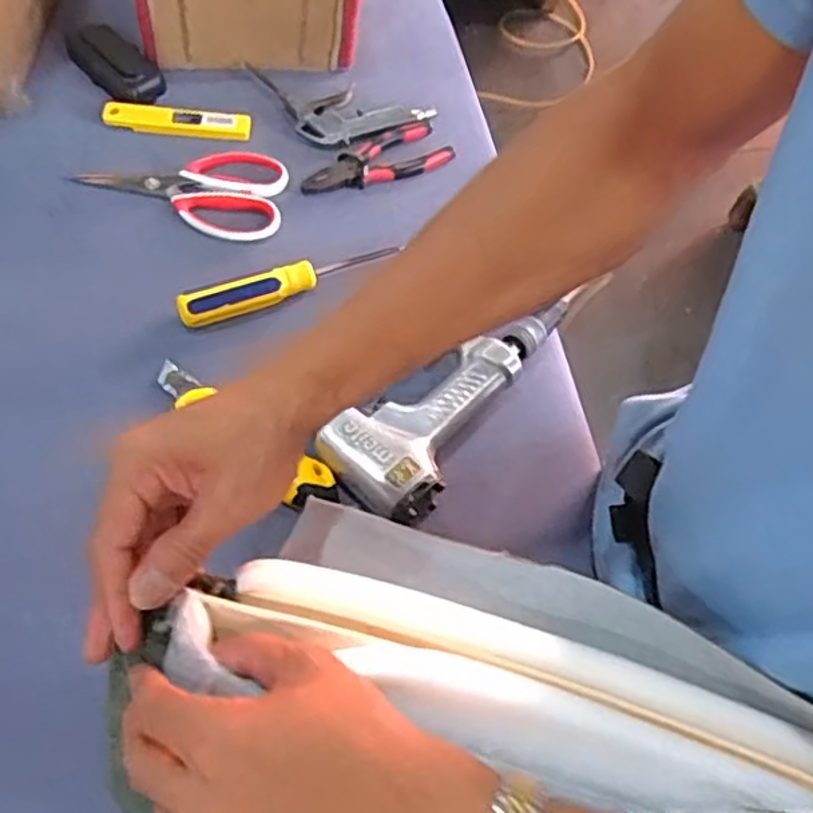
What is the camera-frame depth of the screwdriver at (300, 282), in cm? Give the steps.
Edges: (178, 313), (398, 252)
Actual size across the view ≈ 18.8 cm
Size in pixels = √((398 − 178)² + (313 − 252)²) = 228 px
Focal length ≈ 760 px
Distance = focal length × actual size / size in pixels = 760 × 18.8 / 228 = 62.7 cm
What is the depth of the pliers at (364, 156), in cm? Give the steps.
Edges: (305, 194), (450, 146)
Actual size across the view ≈ 14.5 cm
Size in pixels = √((450 − 305)² + (194 − 146)²) = 153 px
Distance = focal length × actual size / size in pixels = 760 × 14.5 / 153 = 72.0 cm
